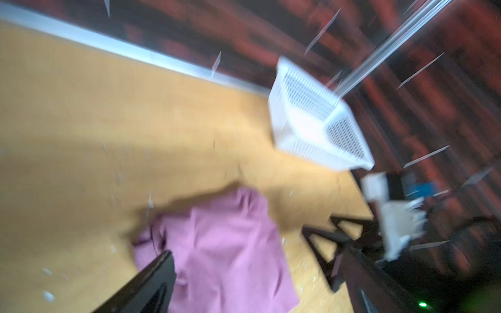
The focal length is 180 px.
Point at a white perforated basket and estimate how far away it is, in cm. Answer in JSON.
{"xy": [322, 124], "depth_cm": 68.2}
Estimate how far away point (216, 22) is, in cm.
38.3
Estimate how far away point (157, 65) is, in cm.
36.6
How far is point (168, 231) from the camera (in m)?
0.222
